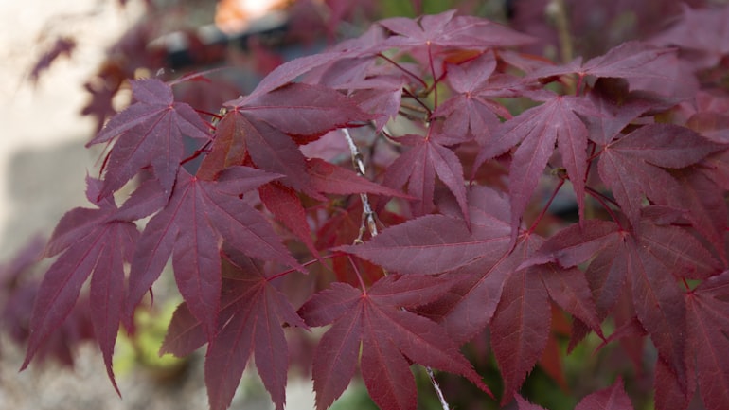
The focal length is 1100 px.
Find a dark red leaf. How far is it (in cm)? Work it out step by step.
Position in the image: (95, 258)
Edges: (25, 366), (146, 183)
Apparent size = √((146 − 25)² + (366 − 183)²) = 219 px
Real size ≈ 8.3 cm
Depth = focal length × real size ÷ apparent size = 1100 × 8.3 ÷ 219 = 41.7 cm
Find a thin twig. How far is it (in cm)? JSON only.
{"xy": [430, 372], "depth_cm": 41.4}
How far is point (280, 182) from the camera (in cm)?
40.4
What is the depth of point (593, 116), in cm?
42.2
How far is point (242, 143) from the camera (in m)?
0.404
